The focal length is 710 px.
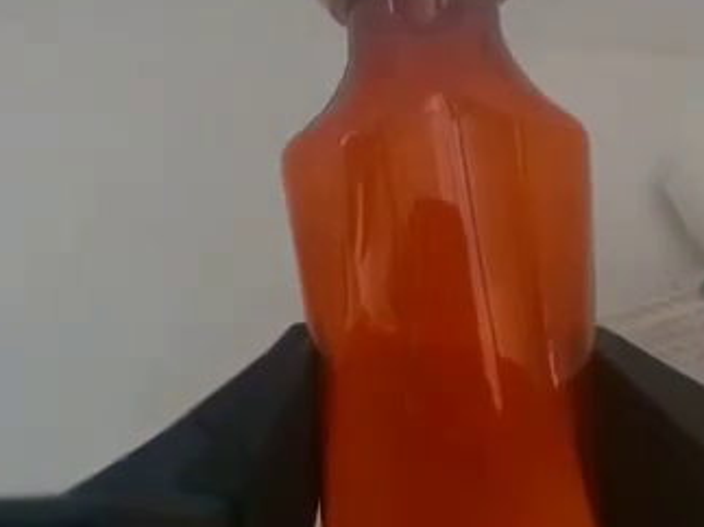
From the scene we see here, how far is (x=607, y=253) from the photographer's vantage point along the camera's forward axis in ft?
0.61

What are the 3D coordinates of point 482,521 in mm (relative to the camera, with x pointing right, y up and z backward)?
(15, -30, -81)

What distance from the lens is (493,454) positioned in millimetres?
81

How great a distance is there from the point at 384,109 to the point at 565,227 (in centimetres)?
2.7

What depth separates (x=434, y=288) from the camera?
83 mm

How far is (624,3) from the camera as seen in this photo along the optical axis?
204 mm

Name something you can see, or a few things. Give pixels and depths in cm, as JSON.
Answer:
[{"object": "orange-red bottle", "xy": [437, 284], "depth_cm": 8.3}]

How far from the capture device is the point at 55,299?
0.588ft

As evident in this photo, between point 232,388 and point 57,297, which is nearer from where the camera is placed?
point 232,388

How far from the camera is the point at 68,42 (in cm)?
20.3

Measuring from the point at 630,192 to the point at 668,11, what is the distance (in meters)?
0.06

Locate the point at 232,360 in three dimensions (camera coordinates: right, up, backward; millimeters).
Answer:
(-30, -24, -179)

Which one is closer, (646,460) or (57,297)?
(646,460)

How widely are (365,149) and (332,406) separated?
0.03 meters

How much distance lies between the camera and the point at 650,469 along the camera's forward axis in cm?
7.8

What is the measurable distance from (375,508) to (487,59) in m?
0.06

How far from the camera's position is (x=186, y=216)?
0.19 meters
